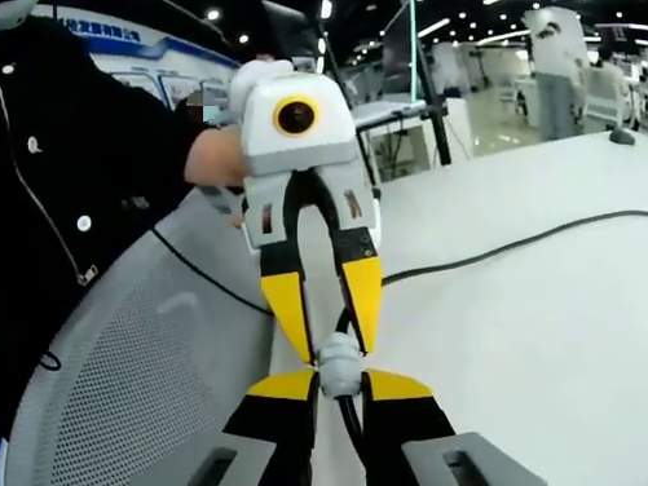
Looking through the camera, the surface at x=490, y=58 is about 125.6 inches away.
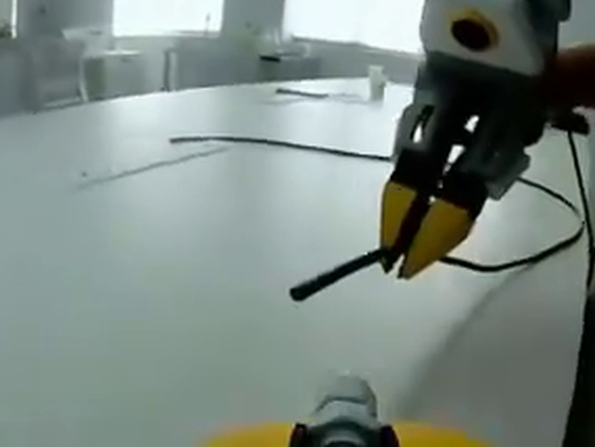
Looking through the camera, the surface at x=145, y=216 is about 18.5 inches away.
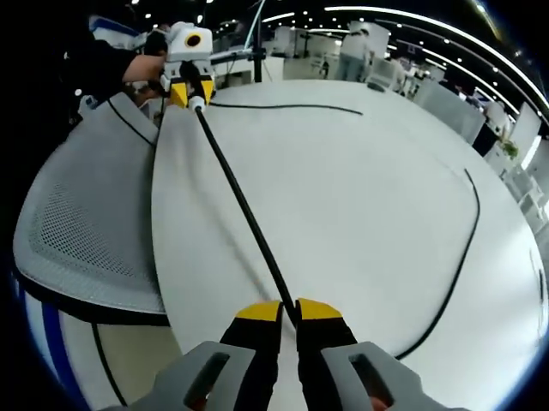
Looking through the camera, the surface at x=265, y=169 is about 9.4 inches away.
